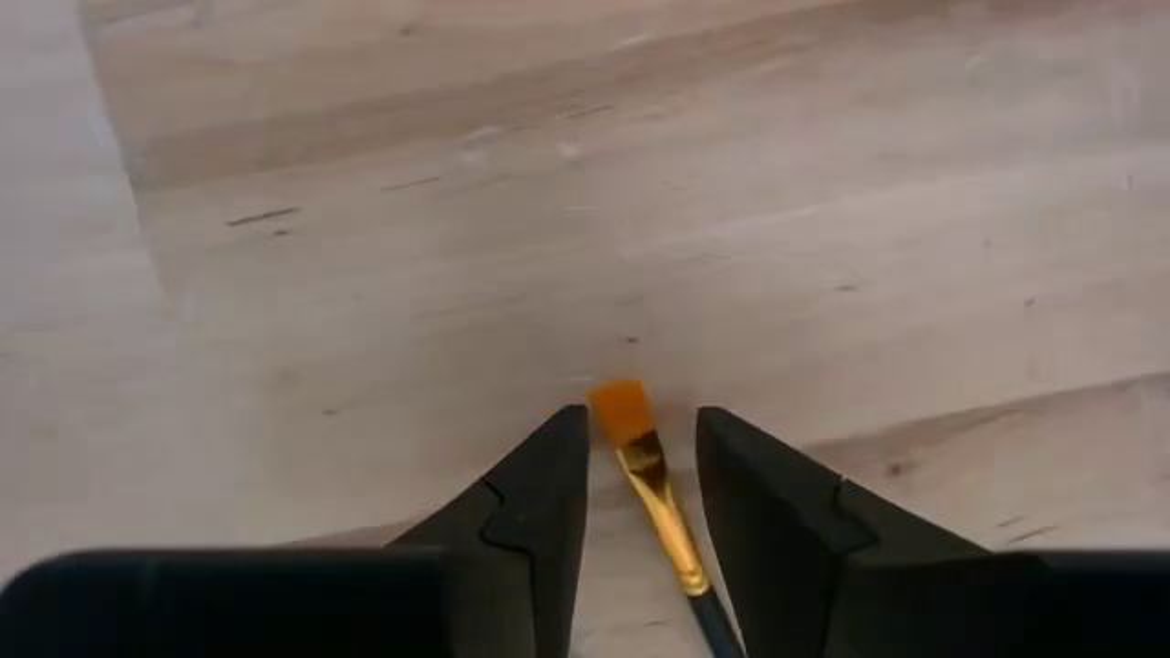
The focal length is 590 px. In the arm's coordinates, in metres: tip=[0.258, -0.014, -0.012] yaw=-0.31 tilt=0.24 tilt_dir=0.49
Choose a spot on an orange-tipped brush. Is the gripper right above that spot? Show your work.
Orange-tipped brush: at (651, 479)
Spot straight below the gripper: (643, 436)
Gap right in the image ≈ 0.002 m
Gap up in the image ≈ -0.009 m
Image right, in the arm's axes = (cos(yaw), sin(yaw)) = (cos(-0.31), sin(-0.31)) = (0.952, -0.305)
Image up, in the arm's axes = (-sin(yaw), cos(yaw)) = (0.305, 0.952)
Move = gap right · image right + gap up · image up = 0.002 · (0.952, -0.305) + (-0.009) · (0.305, 0.952) = (-0.001, -0.009) m
New position = tip + move = (0.258, -0.014) + (-0.001, -0.009) = (0.257, -0.023) m
Distance to move = √((-0.001)² + (-0.009)²) = 0.009 m
Lined up (within 0.02 m)? 0.009 < 0.02, so yes
